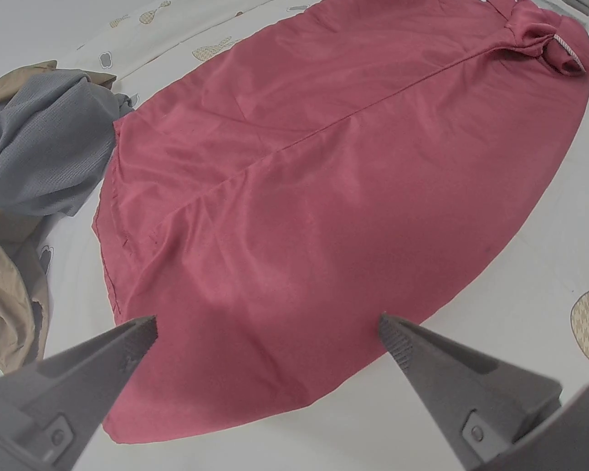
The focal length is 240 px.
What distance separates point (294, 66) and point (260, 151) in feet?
0.365

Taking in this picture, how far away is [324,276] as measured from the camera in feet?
0.400

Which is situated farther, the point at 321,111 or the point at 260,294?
the point at 321,111

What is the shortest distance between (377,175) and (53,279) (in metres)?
0.307

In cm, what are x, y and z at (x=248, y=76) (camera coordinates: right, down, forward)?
(-4.3, -16.1, 20.2)

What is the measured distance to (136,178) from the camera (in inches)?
7.10

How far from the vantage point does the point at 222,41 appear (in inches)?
11.80

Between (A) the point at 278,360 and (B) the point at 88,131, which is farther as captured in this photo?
(B) the point at 88,131

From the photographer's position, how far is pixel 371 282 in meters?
0.116

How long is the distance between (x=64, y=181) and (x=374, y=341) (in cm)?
30.4

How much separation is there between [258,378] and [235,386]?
12 millimetres

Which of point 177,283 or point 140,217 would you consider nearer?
point 177,283

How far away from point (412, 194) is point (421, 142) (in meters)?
0.044

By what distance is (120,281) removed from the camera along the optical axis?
0.145 meters

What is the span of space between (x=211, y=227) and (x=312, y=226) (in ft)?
0.210

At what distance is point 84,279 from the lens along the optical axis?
15.7 centimetres

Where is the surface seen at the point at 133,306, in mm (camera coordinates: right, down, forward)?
(-103, 50, 130)

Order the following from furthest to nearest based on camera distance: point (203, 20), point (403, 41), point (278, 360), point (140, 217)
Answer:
point (203, 20) > point (403, 41) > point (140, 217) > point (278, 360)

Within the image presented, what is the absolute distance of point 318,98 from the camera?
0.181 m

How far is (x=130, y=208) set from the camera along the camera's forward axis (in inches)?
6.52

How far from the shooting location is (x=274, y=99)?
188mm

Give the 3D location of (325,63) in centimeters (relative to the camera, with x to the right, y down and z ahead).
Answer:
(3.5, -16.8, 19.6)

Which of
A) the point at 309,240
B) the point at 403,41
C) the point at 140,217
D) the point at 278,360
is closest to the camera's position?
the point at 278,360
